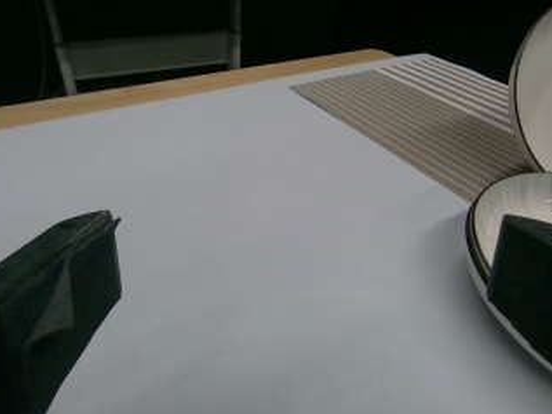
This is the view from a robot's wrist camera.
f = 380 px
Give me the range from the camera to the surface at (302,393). 7.0 in
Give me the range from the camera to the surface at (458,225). 11.3 in
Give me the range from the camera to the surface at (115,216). 10.3 in
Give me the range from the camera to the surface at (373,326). 8.3 in
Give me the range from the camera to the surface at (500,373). 7.7 in
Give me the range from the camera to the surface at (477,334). 8.4 in
